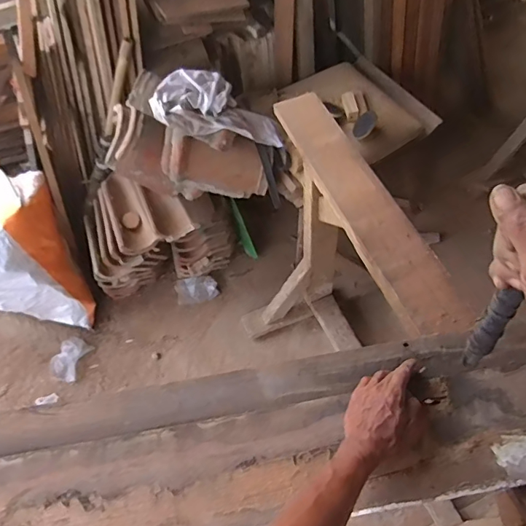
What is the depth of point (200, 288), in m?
1.699
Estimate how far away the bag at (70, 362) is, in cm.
161.7
